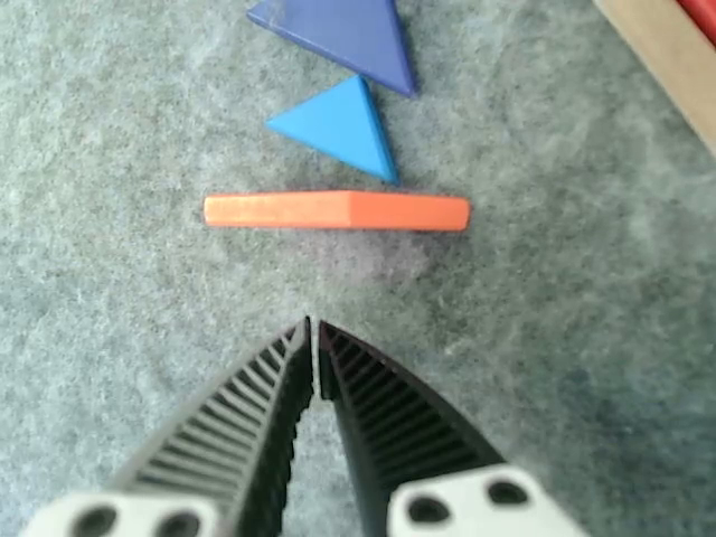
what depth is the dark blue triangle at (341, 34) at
Approximately 166 millimetres.
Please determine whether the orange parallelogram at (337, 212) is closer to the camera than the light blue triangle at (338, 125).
Yes.
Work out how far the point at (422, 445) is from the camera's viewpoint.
Approximately 91 millimetres.
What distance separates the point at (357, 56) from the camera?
Approximately 165 millimetres.
